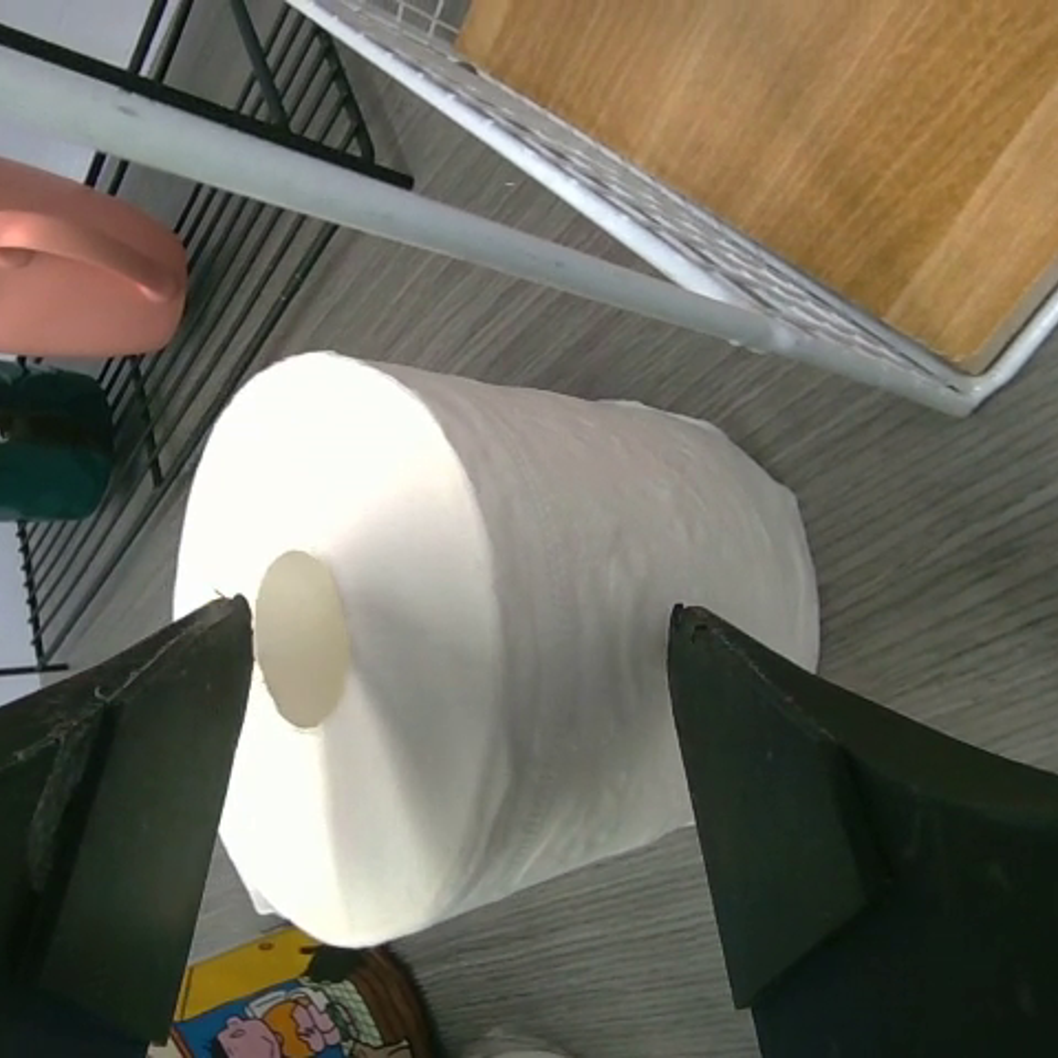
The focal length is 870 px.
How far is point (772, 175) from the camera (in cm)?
18.7
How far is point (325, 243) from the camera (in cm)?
32.7
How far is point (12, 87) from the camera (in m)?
0.054
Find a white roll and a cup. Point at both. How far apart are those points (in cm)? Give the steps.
White roll: at (463, 556), depth ≈ 12.8 cm
Cup: at (38, 265), depth ≈ 33.9 cm
Gap in the image plane ≈ 20.1 cm
Depth gap = 33.9 - 12.8 = 21.1 cm
Distance = sqrt(gap in the image plane^2 + depth gap^2) = sqrt(20.1^2 + 21.1^2) = 29.1 cm
